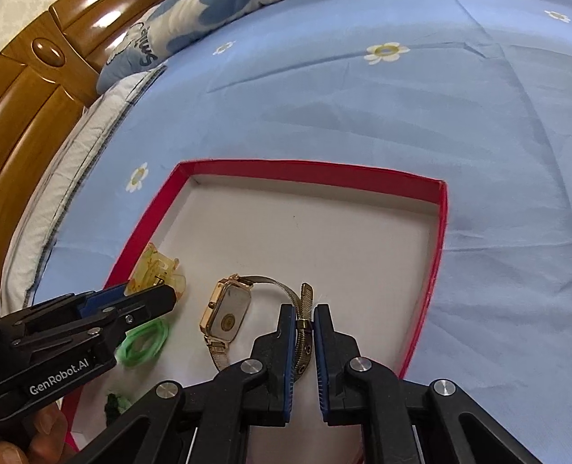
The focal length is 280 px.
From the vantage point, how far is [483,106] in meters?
0.144

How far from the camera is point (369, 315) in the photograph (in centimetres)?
12.2

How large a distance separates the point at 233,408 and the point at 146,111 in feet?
1.753

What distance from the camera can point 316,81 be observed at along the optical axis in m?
0.236

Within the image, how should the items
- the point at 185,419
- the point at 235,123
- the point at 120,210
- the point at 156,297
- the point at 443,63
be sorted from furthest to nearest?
the point at 120,210
the point at 235,123
the point at 443,63
the point at 156,297
the point at 185,419

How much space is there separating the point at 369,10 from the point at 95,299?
18.14 inches

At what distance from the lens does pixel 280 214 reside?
0.581 feet

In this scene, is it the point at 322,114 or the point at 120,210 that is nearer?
the point at 322,114

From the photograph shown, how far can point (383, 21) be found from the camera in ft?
0.842

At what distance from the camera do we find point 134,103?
21.14 inches

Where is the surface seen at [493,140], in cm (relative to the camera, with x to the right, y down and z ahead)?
(13.0, -6.0, 13.0)

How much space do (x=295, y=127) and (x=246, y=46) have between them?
0.286m

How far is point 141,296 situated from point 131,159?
0.958ft

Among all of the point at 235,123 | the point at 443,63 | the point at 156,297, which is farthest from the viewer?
the point at 235,123

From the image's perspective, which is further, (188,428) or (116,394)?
(116,394)

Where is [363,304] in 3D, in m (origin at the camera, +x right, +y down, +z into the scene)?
(0.037, 0.035, 0.126)

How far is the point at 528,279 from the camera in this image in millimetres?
91

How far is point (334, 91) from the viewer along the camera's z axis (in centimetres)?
21.7

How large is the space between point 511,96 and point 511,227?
0.117 meters

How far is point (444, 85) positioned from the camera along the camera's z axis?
16.7 cm

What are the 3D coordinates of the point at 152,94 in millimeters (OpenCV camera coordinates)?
(-290, -297, 491)

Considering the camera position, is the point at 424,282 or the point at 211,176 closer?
the point at 424,282

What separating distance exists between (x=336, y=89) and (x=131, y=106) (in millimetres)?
551
